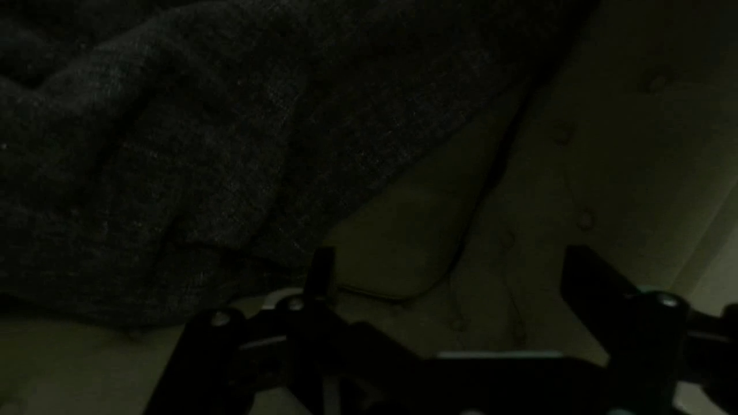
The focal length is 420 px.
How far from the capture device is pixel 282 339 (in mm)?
109

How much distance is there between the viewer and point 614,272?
134mm

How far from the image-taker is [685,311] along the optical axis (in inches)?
4.40

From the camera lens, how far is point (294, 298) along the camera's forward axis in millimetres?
117

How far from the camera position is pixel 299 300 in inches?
4.57
